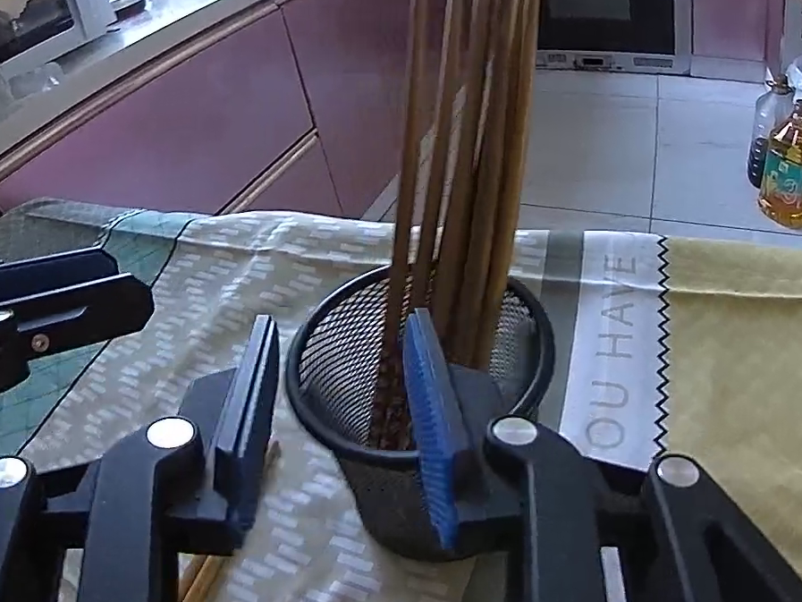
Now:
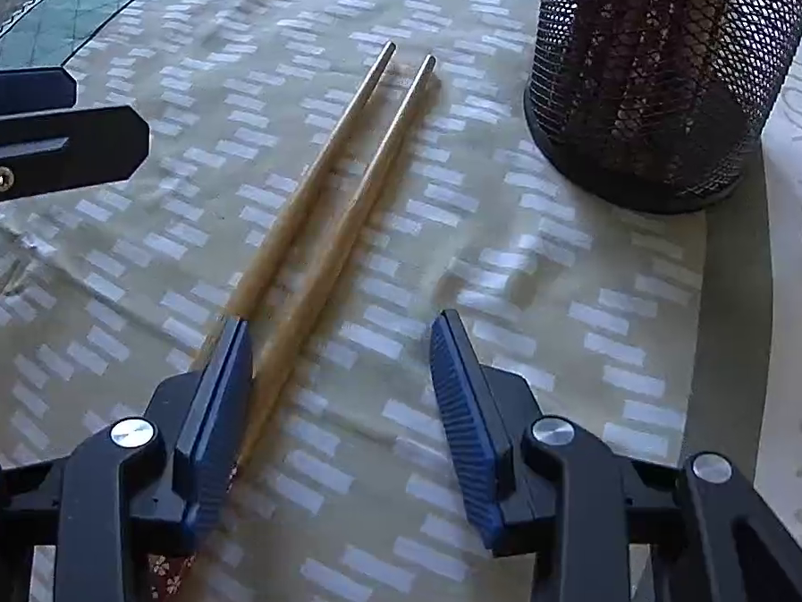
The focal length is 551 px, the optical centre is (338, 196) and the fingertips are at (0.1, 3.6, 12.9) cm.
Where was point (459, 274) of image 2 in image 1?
out of view
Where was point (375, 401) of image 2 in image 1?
out of view
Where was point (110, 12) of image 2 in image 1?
[83, 365]
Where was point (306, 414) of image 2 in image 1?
out of view
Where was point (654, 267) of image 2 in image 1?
out of view
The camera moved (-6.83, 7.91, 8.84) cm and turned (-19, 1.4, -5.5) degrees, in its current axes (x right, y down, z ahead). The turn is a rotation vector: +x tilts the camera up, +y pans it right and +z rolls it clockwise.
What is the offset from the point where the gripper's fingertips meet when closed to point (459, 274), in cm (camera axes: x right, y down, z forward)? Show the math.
Match in image 1: out of view, so can't triangulate
Depth by eye ≈ 13.7 cm
Right of the camera = (x - centre x) × depth / focal length = (459 - 338) × 13.7 / 551 = 3.0 cm
Down from the camera = (y - centre y) × depth / focal length = (274 - 196) × 13.7 / 551 = 1.9 cm
From the fingertips = (right, down, depth) - fingertips = (3.0, 1.9, 13.7) - (0.1, 3.6, 12.9) = (2.9, -1.7, 0.8) cm
Between the fingers? maybe
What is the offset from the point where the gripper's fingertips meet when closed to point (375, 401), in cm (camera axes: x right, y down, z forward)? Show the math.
Match in image 1: out of view, so can't triangulate
Depth by eye ≈ 12.0 cm
Right of the camera ≈ 0.9 cm
Down from the camera ≈ 4.7 cm
From the fingertips = (right, down, depth) - fingertips = (0.9, 4.7, 12.0) - (0.1, 3.6, 12.9) = (0.8, 1.1, -0.9) cm
Between the fingers? yes
